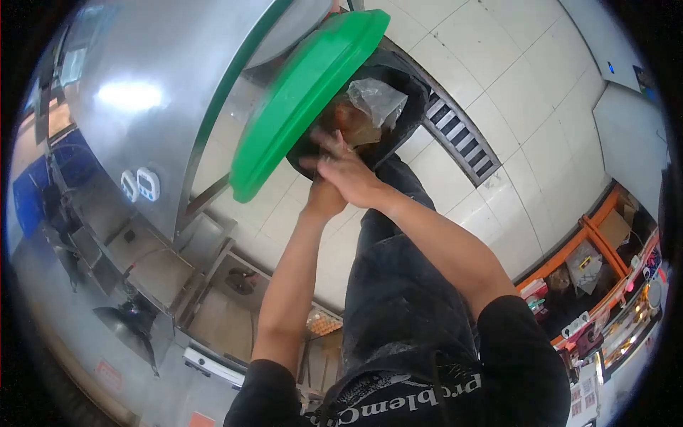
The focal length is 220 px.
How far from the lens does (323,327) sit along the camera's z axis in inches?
68.29

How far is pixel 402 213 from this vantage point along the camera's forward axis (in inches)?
15.08

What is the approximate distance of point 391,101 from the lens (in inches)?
21.02

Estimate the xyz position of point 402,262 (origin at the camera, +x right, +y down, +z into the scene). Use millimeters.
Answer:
(161, 112, 551)

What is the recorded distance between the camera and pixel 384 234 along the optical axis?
731mm

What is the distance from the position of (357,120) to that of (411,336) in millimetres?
607

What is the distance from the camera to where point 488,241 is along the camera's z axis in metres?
1.225

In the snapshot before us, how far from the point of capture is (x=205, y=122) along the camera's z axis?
0.248 meters

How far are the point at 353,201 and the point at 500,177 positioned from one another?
45.02 inches

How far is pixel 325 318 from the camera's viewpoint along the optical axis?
171.9 centimetres

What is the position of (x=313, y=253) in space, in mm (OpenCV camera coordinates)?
(-54, 65, 421)

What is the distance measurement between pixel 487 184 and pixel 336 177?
1.136m

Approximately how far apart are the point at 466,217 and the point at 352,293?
0.986m

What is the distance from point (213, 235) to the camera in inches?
55.00

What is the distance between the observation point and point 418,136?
949 millimetres

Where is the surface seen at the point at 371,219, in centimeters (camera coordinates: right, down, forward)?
(11.3, 0.2, 82.1)

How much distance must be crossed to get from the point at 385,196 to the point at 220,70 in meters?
0.334

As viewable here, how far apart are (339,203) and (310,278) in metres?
0.160
